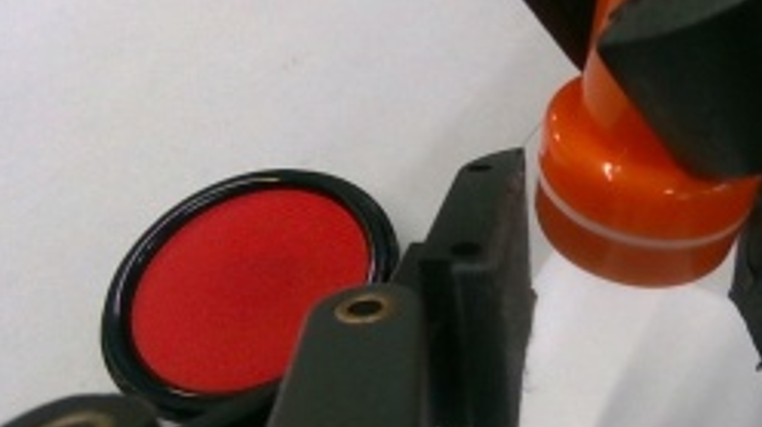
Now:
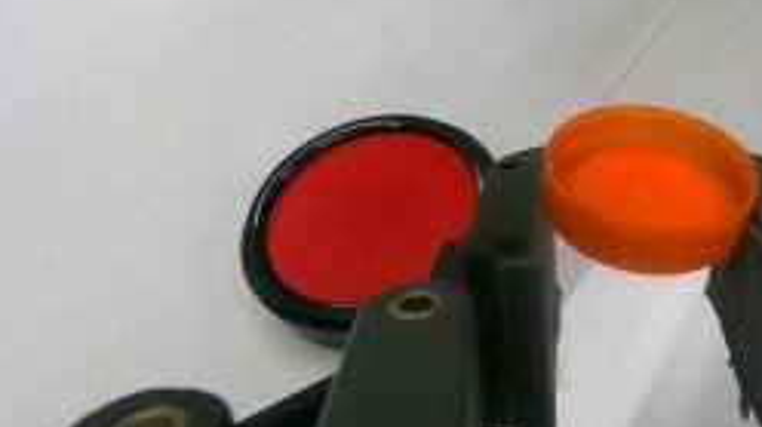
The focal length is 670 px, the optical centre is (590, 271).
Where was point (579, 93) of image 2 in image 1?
[492, 141]
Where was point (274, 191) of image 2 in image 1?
[141, 263]
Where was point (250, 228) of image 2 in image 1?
[110, 309]
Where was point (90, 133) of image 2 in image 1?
out of view
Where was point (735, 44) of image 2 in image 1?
hidden
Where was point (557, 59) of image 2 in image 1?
[471, 102]
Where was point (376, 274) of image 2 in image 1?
[251, 360]
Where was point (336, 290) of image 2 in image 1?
[205, 379]
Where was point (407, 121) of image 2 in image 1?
[296, 177]
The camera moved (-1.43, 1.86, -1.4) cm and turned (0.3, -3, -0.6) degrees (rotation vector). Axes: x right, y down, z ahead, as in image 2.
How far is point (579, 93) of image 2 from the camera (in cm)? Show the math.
Match in image 1: (492, 141)
Lens distortion: small
With the camera's turn undone = (492, 141) rotated by (-0.3, 3, 0.6) degrees = (529, 145)
Parallax in y = 145 − 93 = 52 px
Pixels from centre = 145 − 271 = -126 px
Depth = (focal length × move down − pixels from centre × move ahead) / parallax = (670 × 1.86 − (-126) × (-1.4)) / 52 = (1246.2 − 176.4) / 52 = 1069.8 / 52 = 20.6 cm
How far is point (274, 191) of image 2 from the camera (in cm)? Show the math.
Match in image 1: (141, 263)
Lens distortion: small
With the camera's turn undone = (141, 263) rotated by (-0.3, 3, 0.6) degrees = (190, 262)
Parallax in x = 190 − 274 = -84 px
Pixels from centre = 190 − 590 = -400 px
Depth = (focal length × move right − pixels from centre × move ahead) / parallax = (670 × (-1.43) − (-400) × (-1.4)) / (-84) = (-958.1 − 560) / (-84) = -1518.1 / (-84) = 18.1 cm
